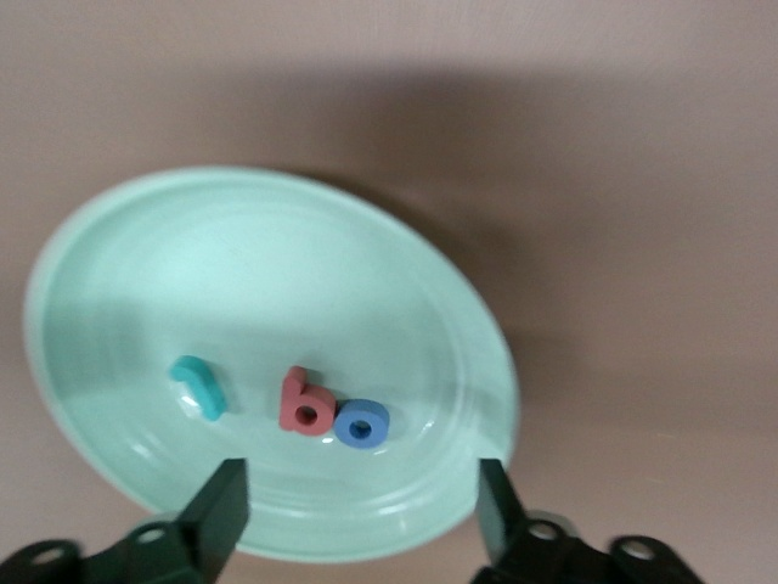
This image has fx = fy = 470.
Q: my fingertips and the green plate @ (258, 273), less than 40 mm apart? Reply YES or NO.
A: NO
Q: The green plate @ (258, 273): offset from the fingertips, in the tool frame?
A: 41 mm left, 70 mm up and 22 mm forward
